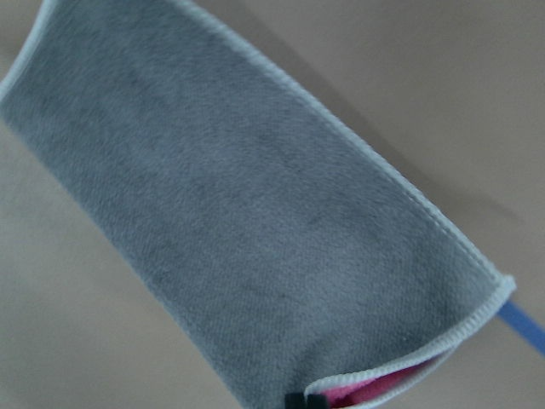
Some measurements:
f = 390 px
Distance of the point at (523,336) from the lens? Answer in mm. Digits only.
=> 192
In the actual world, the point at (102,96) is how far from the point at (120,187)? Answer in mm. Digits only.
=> 49
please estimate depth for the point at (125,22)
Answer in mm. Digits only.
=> 193
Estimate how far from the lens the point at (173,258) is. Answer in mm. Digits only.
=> 212
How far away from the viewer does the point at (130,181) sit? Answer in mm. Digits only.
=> 212
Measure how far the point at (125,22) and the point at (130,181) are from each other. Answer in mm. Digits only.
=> 80
